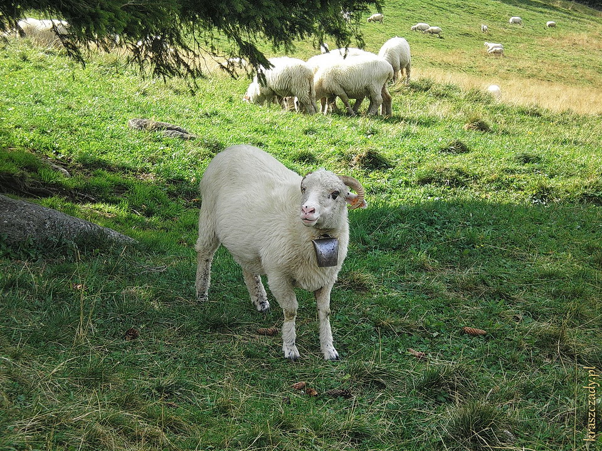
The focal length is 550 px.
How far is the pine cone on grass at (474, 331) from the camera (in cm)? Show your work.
Opposite edges: (461, 329), (487, 334)
Real span ≈ 24.2 cm
Apparent span = sqrt((487 - 461)^2 + (334 - 329)^2) = 26 px
Depth = focal length * real span / apparent span = 550 * 24.2 / 26 = 511.9 cm
